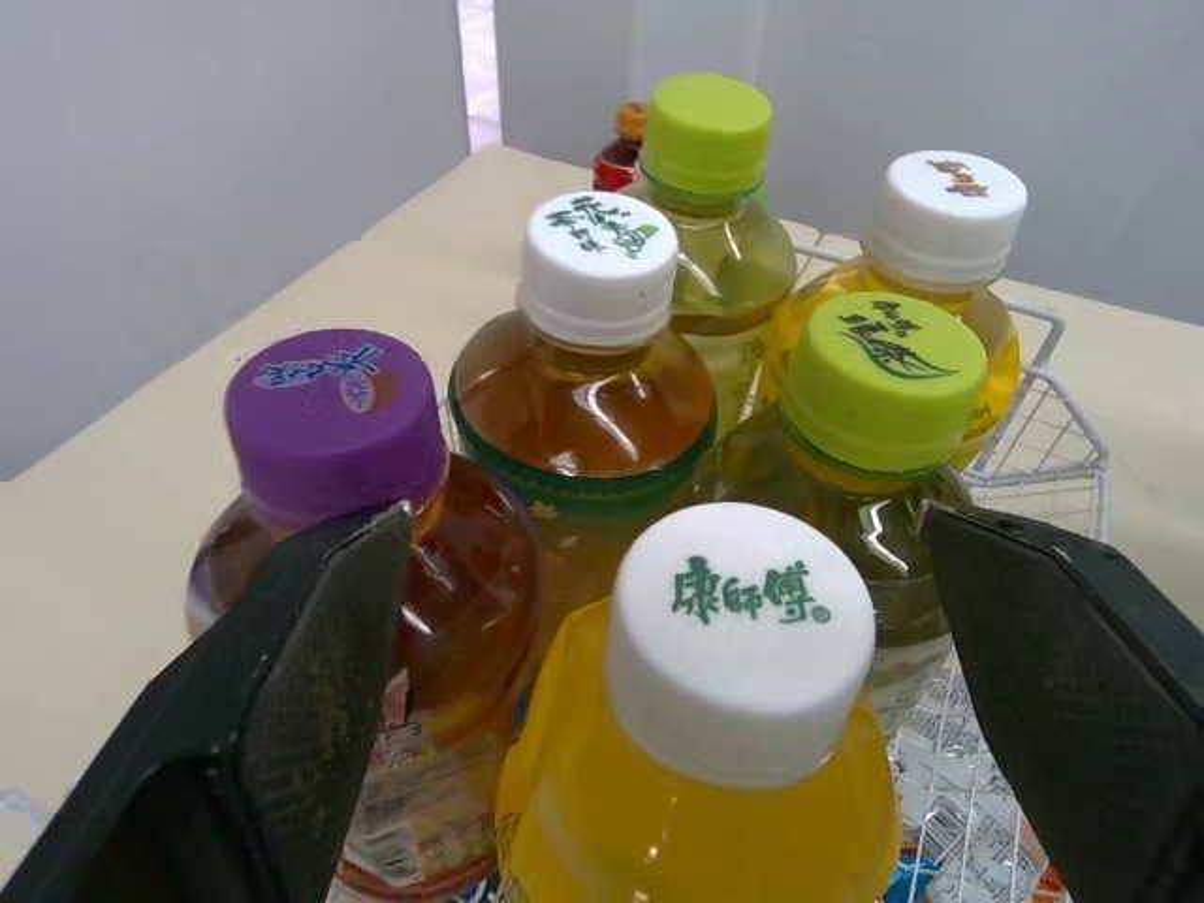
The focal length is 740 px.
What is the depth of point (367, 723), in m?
0.083
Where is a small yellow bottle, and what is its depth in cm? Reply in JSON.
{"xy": [943, 226], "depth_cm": 16.7}
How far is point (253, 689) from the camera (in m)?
0.060
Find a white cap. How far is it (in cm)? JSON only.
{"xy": [734, 697], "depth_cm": 7.3}
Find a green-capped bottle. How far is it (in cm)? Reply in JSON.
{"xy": [858, 437], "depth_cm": 12.8}
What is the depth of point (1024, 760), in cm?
7.9
